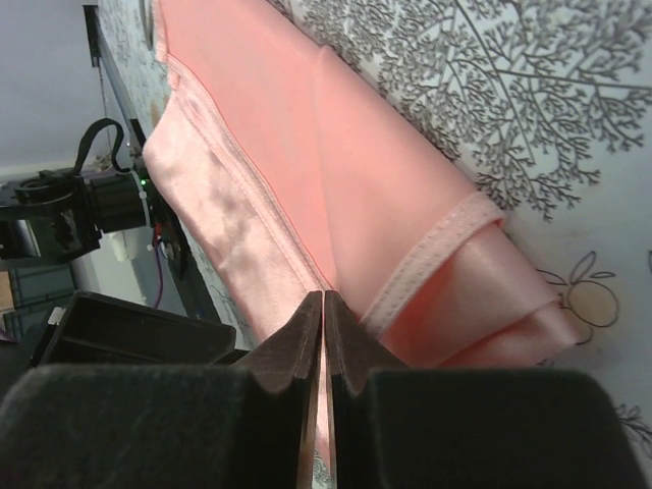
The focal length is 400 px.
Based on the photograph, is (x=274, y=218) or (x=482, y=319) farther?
(x=274, y=218)

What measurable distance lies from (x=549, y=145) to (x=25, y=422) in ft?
0.310

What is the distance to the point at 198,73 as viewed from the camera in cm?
21.0

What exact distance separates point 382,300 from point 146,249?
625 mm

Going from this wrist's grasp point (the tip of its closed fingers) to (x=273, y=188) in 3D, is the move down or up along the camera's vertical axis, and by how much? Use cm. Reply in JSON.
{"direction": "up", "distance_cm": 4.6}

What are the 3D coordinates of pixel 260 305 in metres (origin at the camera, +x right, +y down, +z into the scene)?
(-0.035, 0.029, 0.209)

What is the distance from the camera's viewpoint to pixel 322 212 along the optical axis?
153mm

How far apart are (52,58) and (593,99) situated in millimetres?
719

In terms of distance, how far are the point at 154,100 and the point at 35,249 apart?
0.181 metres

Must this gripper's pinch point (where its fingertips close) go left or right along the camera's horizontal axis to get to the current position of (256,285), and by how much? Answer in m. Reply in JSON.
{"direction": "left", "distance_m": 0.035}

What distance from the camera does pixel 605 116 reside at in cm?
7.4

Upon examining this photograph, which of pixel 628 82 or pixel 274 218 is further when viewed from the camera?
pixel 274 218

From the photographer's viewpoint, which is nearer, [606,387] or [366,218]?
[606,387]

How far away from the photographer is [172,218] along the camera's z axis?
41.1 centimetres

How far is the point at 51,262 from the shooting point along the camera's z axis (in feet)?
1.275

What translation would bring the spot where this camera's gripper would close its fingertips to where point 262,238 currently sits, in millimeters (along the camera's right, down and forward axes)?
(-30, -24, 50)

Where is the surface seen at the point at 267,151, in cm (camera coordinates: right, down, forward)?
(-2.6, -4.3, 17.5)

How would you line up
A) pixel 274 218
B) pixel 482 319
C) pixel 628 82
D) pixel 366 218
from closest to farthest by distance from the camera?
pixel 628 82 < pixel 482 319 < pixel 366 218 < pixel 274 218

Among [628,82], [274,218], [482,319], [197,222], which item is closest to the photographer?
[628,82]

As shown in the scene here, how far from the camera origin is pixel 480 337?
0.099m

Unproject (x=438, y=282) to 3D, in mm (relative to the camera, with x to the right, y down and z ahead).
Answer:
(29, 9, 103)

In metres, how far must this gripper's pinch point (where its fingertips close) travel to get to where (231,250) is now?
0.090

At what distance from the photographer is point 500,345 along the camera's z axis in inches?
3.78

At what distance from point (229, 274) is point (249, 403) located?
7.76 inches

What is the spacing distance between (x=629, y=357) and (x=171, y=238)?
1.350 ft

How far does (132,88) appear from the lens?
1.415 ft

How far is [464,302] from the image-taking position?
3.88 inches
